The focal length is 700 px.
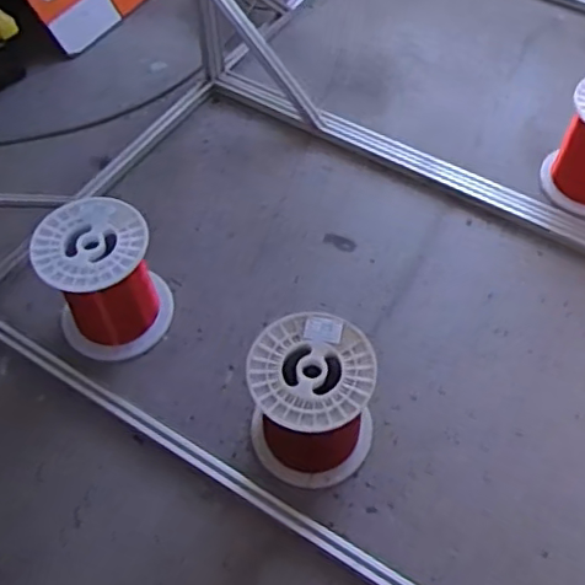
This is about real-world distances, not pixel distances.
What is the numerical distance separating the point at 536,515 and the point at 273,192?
85.9 cm

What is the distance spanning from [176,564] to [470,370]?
2.060ft

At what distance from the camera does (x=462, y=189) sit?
5.153 ft

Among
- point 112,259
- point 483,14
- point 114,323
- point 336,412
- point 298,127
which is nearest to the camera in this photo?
point 336,412

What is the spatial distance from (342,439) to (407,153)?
758 mm

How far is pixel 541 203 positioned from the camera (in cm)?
154.5

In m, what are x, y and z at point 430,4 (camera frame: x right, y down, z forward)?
(0.387, -0.806, 1.925)

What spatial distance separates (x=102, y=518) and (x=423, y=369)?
0.621 metres

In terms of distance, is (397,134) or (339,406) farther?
(397,134)

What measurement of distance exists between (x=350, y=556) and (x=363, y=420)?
227 mm

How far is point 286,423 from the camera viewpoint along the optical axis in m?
1.053

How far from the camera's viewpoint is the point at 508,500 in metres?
1.207

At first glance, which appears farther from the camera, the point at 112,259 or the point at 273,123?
the point at 273,123

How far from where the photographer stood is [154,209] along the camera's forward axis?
5.112 feet

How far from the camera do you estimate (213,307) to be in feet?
4.732

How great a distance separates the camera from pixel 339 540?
113.3 cm

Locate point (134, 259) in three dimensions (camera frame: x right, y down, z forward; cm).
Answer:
(-27.2, -5.7, 122.0)

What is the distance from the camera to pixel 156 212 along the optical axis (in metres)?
1.557

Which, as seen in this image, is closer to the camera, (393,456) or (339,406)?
(339,406)

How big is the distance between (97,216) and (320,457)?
57.6 centimetres

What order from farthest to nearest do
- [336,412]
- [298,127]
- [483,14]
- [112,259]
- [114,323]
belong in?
[483,14] > [298,127] > [114,323] > [112,259] > [336,412]

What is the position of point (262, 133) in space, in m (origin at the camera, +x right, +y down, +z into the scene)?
(-0.072, -0.381, 1.670)

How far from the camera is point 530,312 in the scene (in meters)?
1.399
